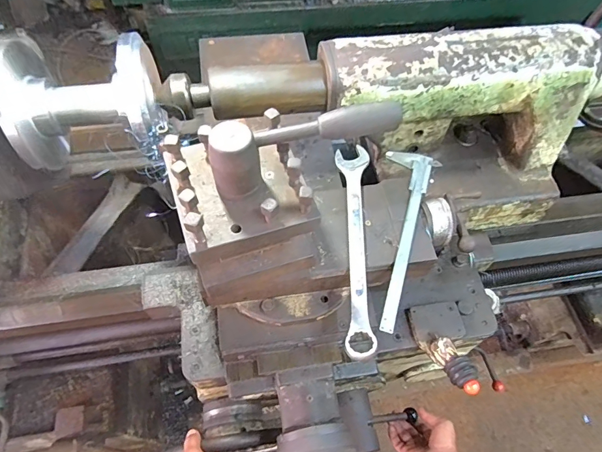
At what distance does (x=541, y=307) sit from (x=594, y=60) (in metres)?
0.95

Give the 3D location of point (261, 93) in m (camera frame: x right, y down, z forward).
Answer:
(-0.053, -0.180, 0.583)

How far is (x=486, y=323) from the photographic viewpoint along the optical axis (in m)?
0.61

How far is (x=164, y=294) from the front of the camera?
2.054ft

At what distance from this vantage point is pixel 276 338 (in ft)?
1.80

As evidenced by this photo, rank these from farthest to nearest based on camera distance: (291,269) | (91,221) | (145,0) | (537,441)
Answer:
(145,0)
(537,441)
(91,221)
(291,269)

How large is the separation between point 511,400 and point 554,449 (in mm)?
202

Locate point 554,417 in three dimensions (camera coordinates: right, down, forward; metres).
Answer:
(0.906, 0.684, 1.361)

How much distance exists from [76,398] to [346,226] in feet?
2.79

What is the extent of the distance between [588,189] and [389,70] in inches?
27.75

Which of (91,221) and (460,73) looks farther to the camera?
(91,221)

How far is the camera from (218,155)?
0.39 meters

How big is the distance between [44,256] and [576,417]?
172.2 cm

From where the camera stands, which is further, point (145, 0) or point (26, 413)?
point (145, 0)

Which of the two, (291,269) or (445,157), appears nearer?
(291,269)

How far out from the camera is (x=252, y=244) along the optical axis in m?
0.42

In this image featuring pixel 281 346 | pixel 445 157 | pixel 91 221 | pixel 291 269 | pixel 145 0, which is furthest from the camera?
pixel 145 0

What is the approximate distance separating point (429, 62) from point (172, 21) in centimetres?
165.0

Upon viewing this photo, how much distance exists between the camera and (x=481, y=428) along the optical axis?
4.395ft

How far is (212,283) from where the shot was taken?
46.9 centimetres

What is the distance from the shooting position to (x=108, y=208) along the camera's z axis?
2.847 ft

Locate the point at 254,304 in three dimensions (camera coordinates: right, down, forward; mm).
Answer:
(-63, 109, 547)

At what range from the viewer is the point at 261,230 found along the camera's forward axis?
1.379 feet
